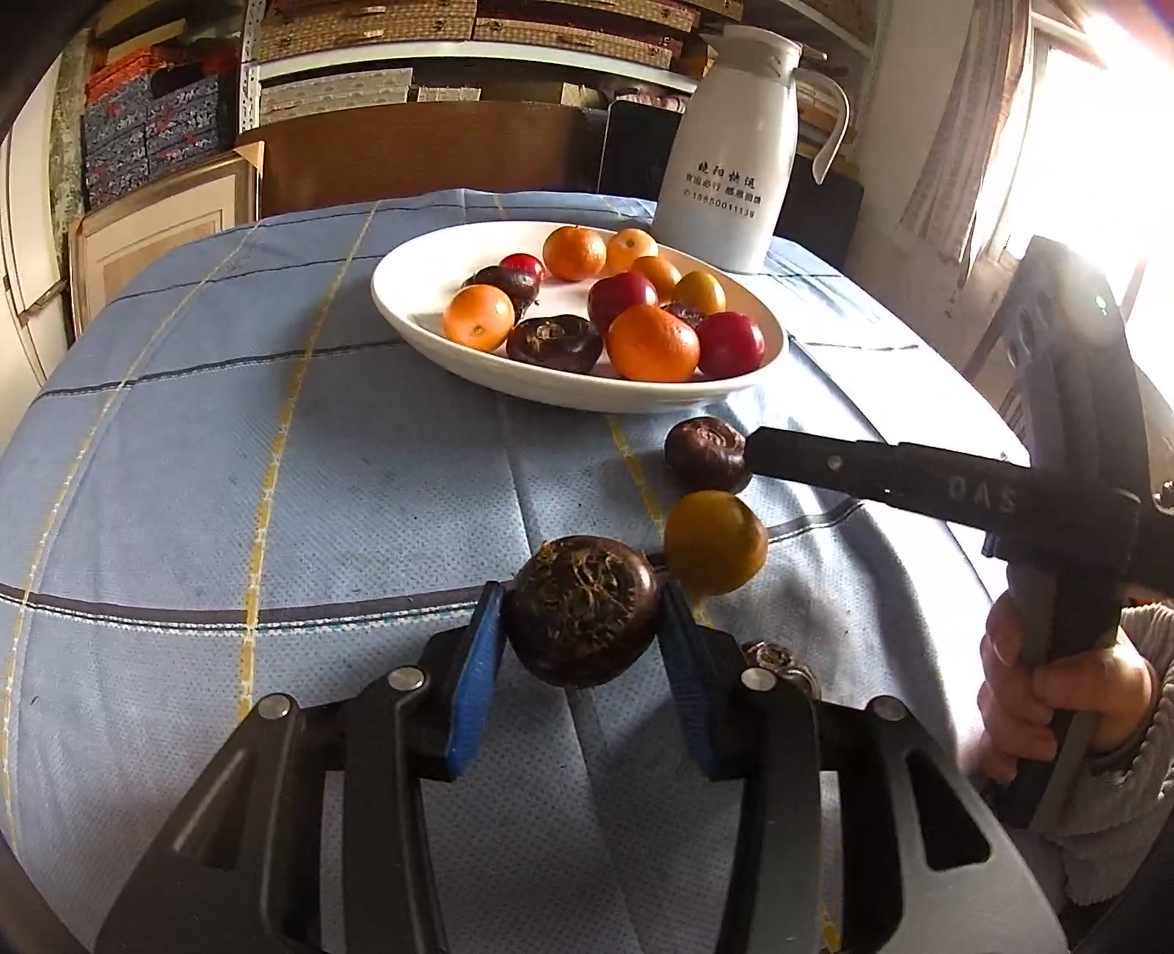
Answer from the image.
Prompt: Towing the orange @ (650, 346) and the white thermos jug away from the lens together, is the orange @ (650, 346) the trailing one? Answer in JSON.
Response: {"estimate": "yes"}

Prompt: When rendering a z-buffer whose values increase with distance from the camera, which has the smaller value, the dark fruit @ (580, 614) or the white thermos jug? Answer in JSON.
Response: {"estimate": "the dark fruit"}

